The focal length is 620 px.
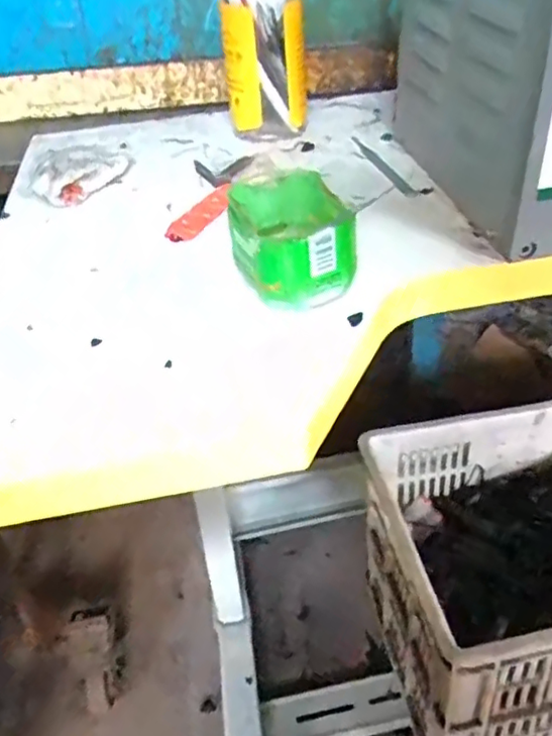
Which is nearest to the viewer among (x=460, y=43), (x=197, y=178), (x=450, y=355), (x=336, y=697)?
(x=460, y=43)

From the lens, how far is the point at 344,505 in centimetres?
101.8

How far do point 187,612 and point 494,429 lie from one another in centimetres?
63.1

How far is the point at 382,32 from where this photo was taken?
0.815m

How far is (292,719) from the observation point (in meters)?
0.934

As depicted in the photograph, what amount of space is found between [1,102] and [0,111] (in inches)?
0.55

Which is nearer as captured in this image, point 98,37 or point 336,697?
point 98,37

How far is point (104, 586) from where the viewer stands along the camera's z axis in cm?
100.6

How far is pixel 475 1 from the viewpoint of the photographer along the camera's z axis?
462 mm

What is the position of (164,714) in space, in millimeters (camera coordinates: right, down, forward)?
(-158, 494, 929)

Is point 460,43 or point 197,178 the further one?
point 197,178

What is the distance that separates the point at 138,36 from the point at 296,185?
57.2 centimetres

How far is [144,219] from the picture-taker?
57.2 centimetres

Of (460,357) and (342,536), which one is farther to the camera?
(460,357)

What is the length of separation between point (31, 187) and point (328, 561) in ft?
2.550

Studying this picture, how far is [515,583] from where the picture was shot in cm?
84.7

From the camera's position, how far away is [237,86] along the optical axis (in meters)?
0.648

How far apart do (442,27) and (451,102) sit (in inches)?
2.53

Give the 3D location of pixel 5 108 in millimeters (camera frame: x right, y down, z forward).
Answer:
(-397, -381, 906)

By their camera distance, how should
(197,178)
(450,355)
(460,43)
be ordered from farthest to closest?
1. (450,355)
2. (197,178)
3. (460,43)

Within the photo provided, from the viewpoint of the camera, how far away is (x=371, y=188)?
1.880 feet

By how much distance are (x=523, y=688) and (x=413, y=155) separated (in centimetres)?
60.4

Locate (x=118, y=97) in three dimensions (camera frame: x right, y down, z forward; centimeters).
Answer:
(-23.1, -39.8, 90.3)
